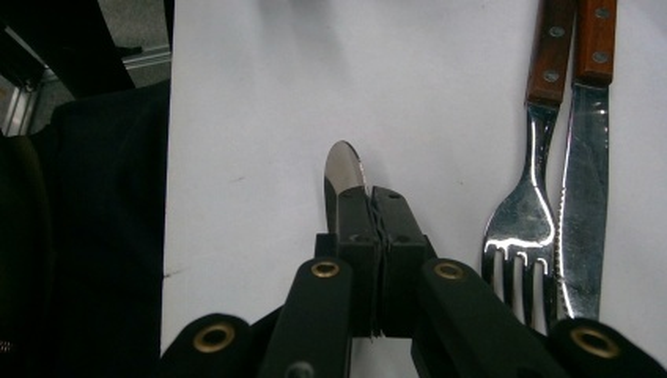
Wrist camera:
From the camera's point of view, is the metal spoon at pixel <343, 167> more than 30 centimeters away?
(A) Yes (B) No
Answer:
B
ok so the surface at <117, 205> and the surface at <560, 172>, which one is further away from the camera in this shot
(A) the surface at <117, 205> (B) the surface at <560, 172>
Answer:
A
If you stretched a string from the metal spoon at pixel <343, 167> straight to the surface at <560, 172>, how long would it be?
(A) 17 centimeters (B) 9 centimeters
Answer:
B
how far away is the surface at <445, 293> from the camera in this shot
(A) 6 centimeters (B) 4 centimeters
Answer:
A
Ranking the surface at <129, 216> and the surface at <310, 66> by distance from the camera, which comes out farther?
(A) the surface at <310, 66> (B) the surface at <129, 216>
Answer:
B
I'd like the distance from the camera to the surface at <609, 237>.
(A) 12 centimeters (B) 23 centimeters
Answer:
A
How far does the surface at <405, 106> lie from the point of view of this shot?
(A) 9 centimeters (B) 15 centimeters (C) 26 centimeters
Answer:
B
